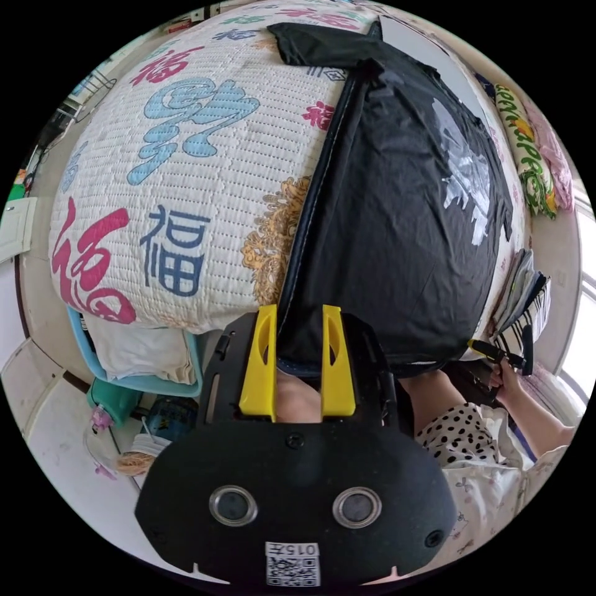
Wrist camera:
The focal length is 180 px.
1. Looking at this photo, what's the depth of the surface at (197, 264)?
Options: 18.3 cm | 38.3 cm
18.3 cm
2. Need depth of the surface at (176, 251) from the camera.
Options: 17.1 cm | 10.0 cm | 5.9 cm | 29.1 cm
17.1 cm
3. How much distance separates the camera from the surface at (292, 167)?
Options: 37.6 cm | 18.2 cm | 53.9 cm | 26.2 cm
18.2 cm
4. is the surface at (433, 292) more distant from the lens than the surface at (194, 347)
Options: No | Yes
No
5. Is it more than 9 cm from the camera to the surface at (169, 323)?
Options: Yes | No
Yes
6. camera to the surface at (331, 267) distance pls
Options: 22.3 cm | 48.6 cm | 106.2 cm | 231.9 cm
22.3 cm
